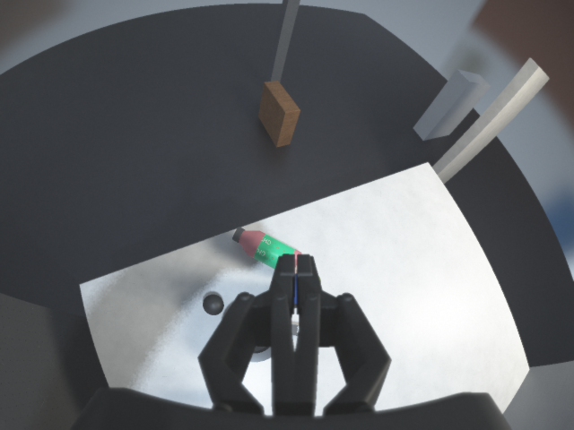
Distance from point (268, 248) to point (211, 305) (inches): 6 inches
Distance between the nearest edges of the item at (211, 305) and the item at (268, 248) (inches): 4 inches
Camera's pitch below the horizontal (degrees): 61°
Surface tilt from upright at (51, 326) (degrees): 0°
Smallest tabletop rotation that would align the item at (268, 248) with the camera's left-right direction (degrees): 25°
